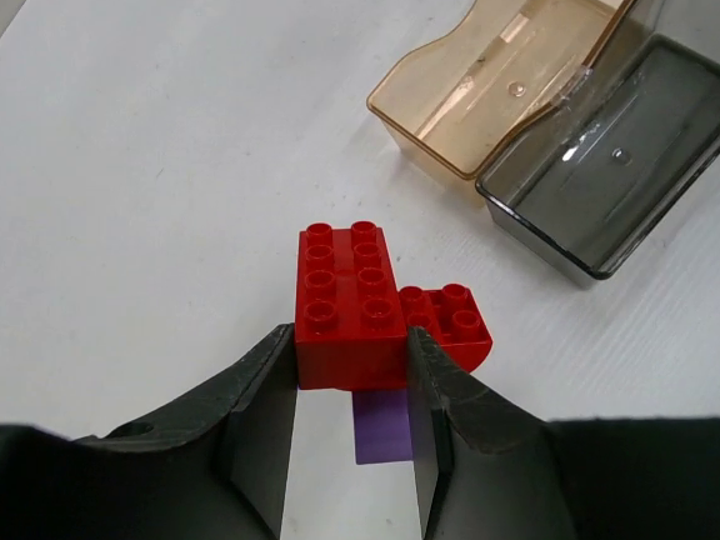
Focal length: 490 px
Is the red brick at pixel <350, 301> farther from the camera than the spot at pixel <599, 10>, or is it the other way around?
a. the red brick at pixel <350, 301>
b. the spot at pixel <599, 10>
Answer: b. the spot at pixel <599, 10>
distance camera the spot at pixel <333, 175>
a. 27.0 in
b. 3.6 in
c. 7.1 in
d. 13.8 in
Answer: d. 13.8 in
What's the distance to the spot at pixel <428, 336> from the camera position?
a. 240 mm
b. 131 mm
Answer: b. 131 mm
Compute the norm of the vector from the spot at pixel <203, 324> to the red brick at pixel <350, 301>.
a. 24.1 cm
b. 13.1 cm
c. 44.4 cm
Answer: a. 24.1 cm
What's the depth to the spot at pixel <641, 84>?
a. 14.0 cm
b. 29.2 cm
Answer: b. 29.2 cm
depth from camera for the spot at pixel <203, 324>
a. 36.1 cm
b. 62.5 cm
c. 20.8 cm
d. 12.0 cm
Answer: a. 36.1 cm
